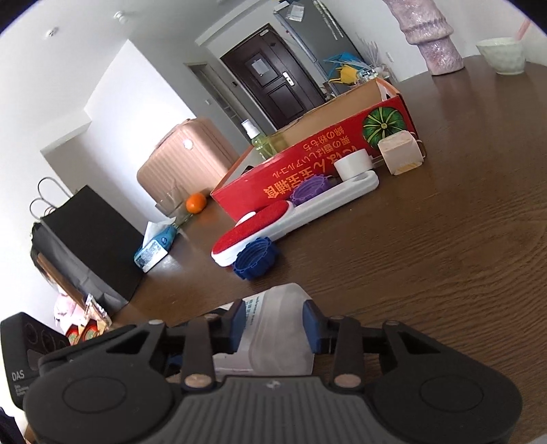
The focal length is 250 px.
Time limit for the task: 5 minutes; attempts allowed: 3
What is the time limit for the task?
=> The time limit for the task is 5 minutes.
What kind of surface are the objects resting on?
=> They are resting on a brown wooden tabletop.
Need the camera-distance difference: the dark door at (273, 85) minus the black paper bag at (87, 236). Give it in meters.
=> 3.566 m
Tell me if the tissue pack at (155, 248) is nearer to the camera than 0.4 m.
=> nope
Based on this photo, what's the distance between the black paper bag at (87, 236) and the orange at (196, 202), in meters?
=> 0.335 m
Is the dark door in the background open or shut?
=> Shut.
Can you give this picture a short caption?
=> A black gripper reaches toward a white object on a table cluttered with household items.
